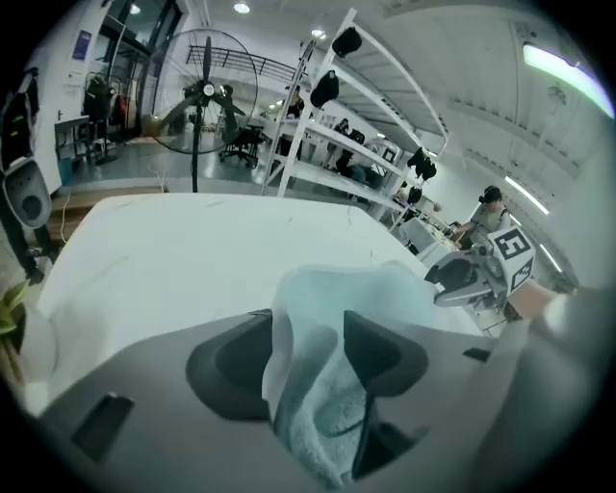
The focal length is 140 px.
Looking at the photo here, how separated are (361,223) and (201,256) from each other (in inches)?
14.96

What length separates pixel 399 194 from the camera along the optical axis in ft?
7.222

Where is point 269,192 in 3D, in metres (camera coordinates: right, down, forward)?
(-0.465, -0.631, 1.715)

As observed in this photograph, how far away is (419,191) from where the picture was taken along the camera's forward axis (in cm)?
174.3

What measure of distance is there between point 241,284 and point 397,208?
2248 mm

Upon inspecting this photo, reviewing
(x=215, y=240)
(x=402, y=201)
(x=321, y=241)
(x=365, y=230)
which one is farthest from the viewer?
(x=402, y=201)

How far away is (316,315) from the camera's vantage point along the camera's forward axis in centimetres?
14.4

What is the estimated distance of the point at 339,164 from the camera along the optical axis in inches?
92.58

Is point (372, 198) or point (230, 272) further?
point (372, 198)

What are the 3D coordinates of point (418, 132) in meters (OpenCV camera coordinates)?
(1.752, -1.756, 1.630)

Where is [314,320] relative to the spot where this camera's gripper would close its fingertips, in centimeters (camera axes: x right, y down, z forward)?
(-0.1, 2.6, 2.8)

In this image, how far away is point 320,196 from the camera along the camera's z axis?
2.088 metres

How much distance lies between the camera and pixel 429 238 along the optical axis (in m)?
1.182

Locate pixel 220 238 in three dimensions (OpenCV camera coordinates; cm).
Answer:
(-11.7, -0.6, 17.9)

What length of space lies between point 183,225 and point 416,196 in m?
2.487

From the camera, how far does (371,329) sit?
0.223 ft

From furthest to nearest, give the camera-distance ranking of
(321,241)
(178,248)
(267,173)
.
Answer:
(267,173) → (321,241) → (178,248)

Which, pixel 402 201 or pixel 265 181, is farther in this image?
pixel 402 201

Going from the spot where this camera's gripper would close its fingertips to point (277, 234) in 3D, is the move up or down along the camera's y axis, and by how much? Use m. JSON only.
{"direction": "up", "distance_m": 0.067}

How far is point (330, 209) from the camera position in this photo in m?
0.397

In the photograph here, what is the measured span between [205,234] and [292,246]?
0.124 meters

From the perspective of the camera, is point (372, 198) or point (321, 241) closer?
point (321, 241)

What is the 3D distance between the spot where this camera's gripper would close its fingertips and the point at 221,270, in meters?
0.111

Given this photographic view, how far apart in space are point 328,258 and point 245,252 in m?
0.123

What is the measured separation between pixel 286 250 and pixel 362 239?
19.6cm

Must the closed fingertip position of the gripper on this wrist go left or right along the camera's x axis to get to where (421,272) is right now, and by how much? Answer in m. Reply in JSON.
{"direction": "right", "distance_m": 0.275}

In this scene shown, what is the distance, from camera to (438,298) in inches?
7.04
